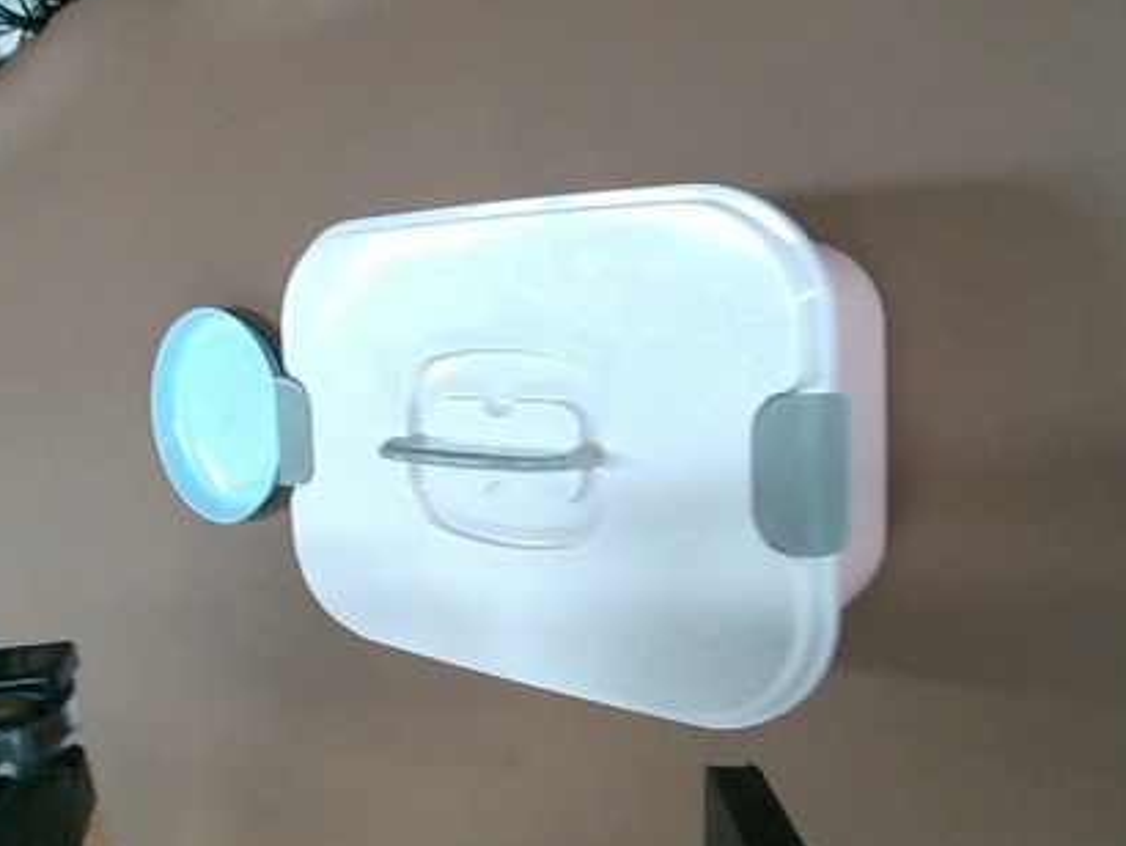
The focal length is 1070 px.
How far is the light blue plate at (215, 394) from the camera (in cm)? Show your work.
Real size: about 18.2 cm
Edge pixels: (215, 309), (215, 520)
Size in the image = 520 - 309 = 211 px
Depth = focal length * real size / size in the image = 1070 * 18.2 / 211 = 92.3 cm
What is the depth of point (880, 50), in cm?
53.6
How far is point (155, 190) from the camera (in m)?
0.959
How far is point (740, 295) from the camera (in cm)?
43.3
